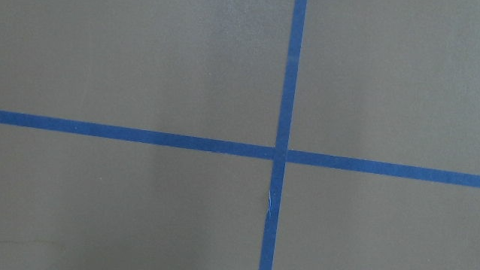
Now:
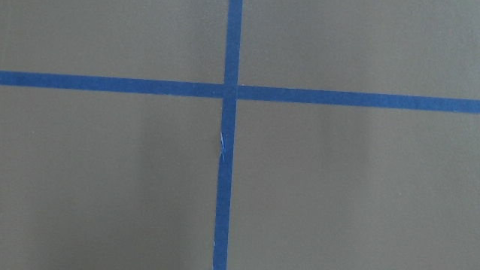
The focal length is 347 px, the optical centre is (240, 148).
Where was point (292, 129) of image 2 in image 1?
[334, 193]
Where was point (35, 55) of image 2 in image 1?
[109, 109]
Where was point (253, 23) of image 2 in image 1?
[305, 95]
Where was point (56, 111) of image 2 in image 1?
[123, 161]
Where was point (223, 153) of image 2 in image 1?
[269, 210]
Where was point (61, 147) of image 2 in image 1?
[124, 194]
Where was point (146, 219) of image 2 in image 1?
[195, 267]
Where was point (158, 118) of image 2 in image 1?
[213, 174]
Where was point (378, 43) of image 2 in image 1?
[415, 120]
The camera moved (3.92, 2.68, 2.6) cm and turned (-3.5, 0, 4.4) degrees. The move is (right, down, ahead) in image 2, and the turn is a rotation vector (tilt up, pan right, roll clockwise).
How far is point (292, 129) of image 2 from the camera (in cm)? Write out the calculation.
Same point in image 1: (334, 193)
Lens distortion: small
Without the rotation = (334, 193) rotated by (3.5, 0, -4.4) degrees = (336, 164)
Shift in x = 336 - 292 = 44 px
Pixels from centre = 336 - 240 = 96 px
Depth = (focal length * move right - pixels from centre * move ahead) / shift = (347 * 3.92 - 96 * 2.6) / 44 = (1360.24 - 249.6) / 44 = 1110.64 / 44 = 25.2 cm
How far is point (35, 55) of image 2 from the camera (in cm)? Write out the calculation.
Same point in image 1: (109, 109)
Lens distortion: small
Without the rotation = (109, 109) rotated by (3.5, 0, -4.4) degrees = (105, 98)
Shift in x = 105 - 35 = 70 px
Pixels from centre = 105 - 240 = -135 px
Depth = (focal length * move right - pixels from centre * move ahead) / shift = (347 * 3.92 - (-135) * 2.6) / 70 = (1360.24 - (-351)) / 70 = 1711.24 / 70 = 24.4 cm
